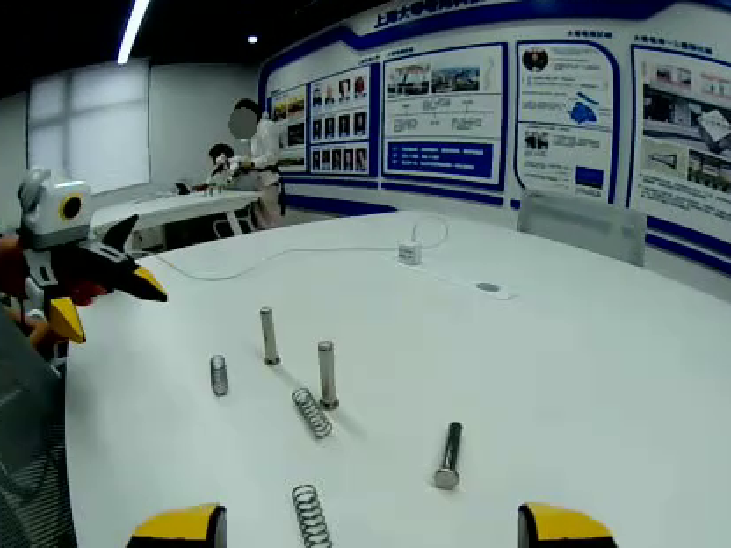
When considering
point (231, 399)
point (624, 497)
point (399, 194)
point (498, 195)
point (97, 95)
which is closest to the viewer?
point (624, 497)

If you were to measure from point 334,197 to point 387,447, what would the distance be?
11.944 ft

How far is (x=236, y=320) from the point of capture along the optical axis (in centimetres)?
45.4

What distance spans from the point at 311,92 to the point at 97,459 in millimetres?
4142

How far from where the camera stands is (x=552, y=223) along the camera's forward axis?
1.053m

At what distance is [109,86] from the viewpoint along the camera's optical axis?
339.2cm

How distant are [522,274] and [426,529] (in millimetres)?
569

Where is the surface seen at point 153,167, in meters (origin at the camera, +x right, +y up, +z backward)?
(-2.666, 1.458, -4.062)

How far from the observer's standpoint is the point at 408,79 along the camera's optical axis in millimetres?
2691

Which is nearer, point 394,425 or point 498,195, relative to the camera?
point 394,425

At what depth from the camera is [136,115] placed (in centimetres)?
373.1

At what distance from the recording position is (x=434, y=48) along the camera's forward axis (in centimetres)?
242.7

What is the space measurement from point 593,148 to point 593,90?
14.10 inches

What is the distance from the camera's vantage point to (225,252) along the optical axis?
2.661 ft

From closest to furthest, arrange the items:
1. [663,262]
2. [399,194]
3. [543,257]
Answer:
[543,257]
[663,262]
[399,194]

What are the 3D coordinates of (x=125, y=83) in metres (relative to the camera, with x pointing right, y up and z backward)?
(-2.966, 2.555, -3.511)

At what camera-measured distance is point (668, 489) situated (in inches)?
6.70

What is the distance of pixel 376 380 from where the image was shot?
0.327m

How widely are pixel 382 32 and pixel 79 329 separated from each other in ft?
11.143

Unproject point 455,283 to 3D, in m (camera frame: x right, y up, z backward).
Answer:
(0.146, -0.014, -0.589)

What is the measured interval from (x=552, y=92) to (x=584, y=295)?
6.196 ft

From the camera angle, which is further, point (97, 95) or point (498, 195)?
point (97, 95)

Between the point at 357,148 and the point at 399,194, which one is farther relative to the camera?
the point at 357,148
